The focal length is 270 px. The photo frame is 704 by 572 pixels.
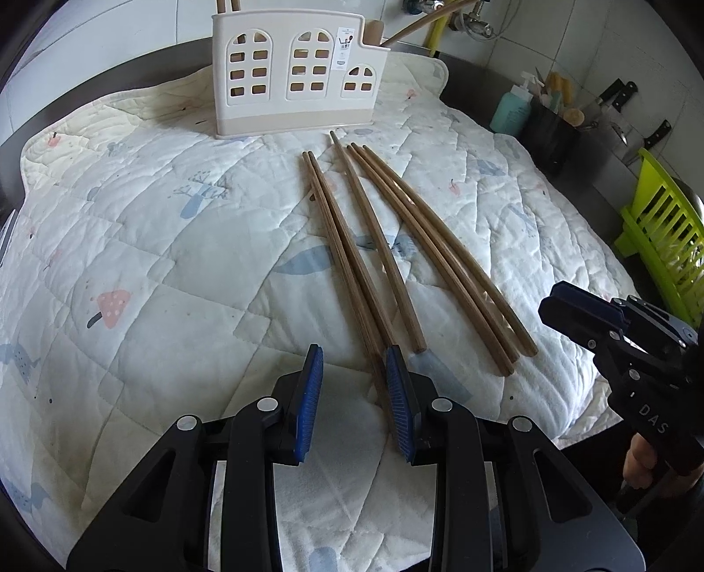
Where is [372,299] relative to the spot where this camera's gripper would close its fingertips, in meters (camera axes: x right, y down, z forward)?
(0.010, -0.026, 0.018)

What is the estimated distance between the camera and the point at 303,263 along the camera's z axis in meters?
0.158

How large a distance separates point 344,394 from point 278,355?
37mm

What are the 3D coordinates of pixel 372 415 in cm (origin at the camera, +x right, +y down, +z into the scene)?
(0.9, 6.1, 11.6)

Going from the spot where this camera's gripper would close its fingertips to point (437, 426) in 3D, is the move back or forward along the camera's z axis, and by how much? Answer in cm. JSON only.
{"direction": "back", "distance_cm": 6.0}

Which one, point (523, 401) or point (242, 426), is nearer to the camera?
point (242, 426)

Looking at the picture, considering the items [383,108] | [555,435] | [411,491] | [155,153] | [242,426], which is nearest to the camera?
[242,426]

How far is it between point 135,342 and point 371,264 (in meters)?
0.148

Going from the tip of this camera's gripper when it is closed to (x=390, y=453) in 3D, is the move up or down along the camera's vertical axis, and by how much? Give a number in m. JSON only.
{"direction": "down", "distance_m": 0.043}

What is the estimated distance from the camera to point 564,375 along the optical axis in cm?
13.9

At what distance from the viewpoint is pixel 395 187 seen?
0.212m

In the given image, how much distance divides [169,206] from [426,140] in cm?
29.1

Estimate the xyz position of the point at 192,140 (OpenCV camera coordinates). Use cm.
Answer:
(-17.7, -15.7, 22.7)

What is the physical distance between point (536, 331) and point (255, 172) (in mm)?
251

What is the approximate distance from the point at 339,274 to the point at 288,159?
0.134 m

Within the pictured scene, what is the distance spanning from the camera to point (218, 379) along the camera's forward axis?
0.112 m

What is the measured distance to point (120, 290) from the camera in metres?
0.123

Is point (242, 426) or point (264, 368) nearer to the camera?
point (242, 426)

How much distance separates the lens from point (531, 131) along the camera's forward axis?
1.270 feet

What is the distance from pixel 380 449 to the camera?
10.7 cm

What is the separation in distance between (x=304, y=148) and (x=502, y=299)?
0.218m

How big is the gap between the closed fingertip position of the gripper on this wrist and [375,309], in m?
0.029

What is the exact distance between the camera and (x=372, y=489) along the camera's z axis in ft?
0.311

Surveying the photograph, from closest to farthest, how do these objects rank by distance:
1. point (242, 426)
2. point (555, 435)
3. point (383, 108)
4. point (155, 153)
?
point (242, 426) → point (555, 435) → point (155, 153) → point (383, 108)

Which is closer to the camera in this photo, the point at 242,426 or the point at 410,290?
the point at 242,426

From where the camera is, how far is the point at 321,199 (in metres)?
0.190

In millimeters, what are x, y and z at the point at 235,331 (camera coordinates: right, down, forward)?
(-61, 24, 128)
